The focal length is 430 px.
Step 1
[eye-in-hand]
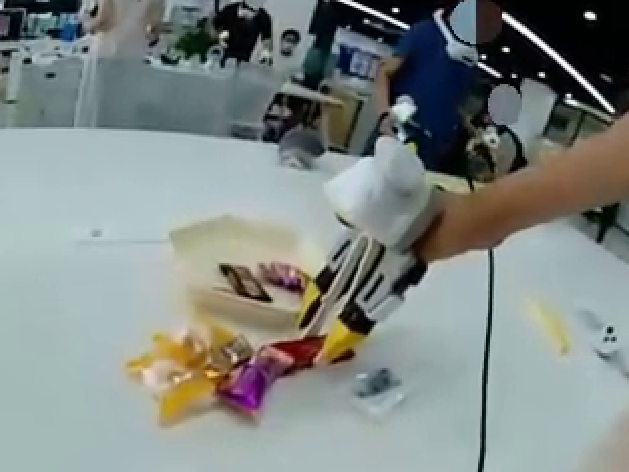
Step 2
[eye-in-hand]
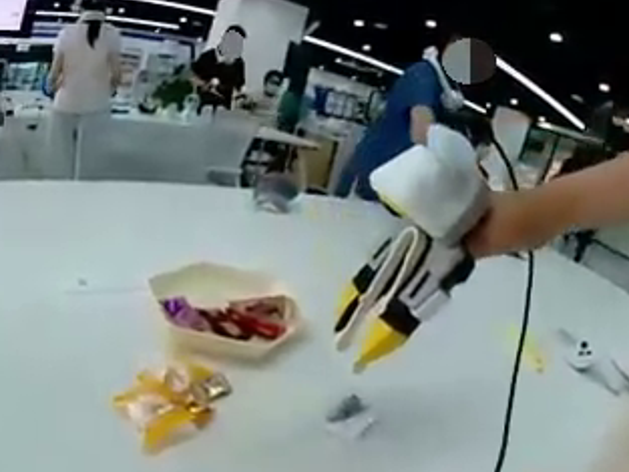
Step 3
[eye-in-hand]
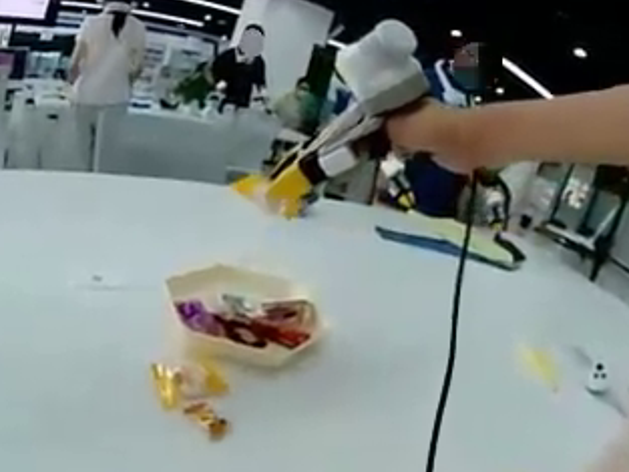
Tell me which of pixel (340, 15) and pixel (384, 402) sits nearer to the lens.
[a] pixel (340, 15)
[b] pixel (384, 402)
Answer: b
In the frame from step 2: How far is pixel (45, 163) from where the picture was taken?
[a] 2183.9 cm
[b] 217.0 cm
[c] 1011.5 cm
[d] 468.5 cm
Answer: b
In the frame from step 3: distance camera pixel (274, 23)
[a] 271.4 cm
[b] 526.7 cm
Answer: b
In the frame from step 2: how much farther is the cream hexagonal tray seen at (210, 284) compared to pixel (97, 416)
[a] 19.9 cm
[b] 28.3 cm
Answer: b
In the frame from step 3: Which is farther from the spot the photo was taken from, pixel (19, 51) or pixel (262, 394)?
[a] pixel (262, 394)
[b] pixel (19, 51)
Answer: b
